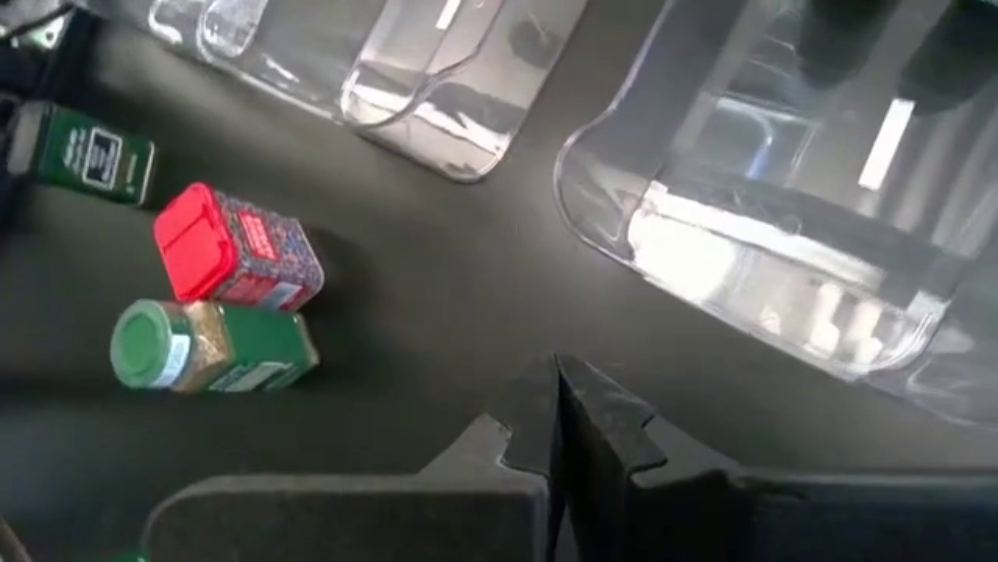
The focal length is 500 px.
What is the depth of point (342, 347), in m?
0.353
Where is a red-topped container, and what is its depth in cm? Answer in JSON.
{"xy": [237, 252], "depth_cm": 29.6}
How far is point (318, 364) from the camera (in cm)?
35.8
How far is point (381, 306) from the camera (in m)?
0.347
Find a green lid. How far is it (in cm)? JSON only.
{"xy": [150, 341], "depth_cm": 26.0}
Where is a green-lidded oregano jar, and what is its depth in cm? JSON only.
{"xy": [198, 345], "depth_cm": 27.0}
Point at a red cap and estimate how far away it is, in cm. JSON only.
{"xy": [192, 233], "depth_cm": 29.9}
